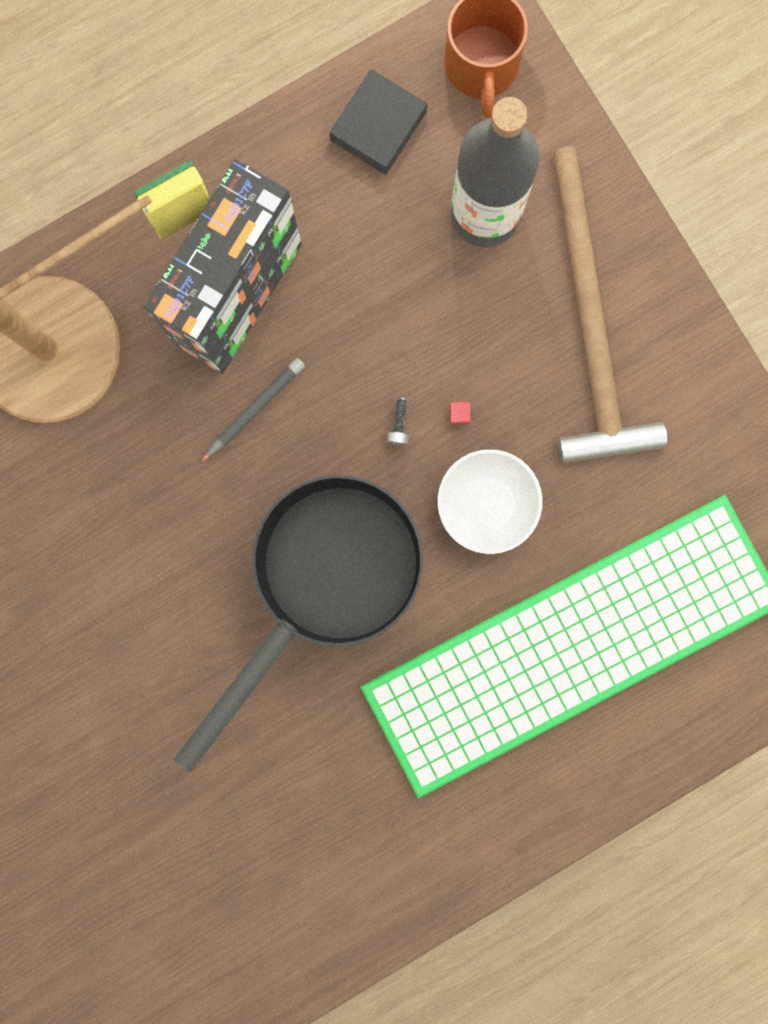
[INFO] distance from the bowl at (490, 501) to the box at (378, 122) (meters): 0.42
[INFO] sensor-to-hammer at (594, 333) distance (meters): 1.46
[INFO] sensor-to-box at (378, 122) distance (meters): 1.47
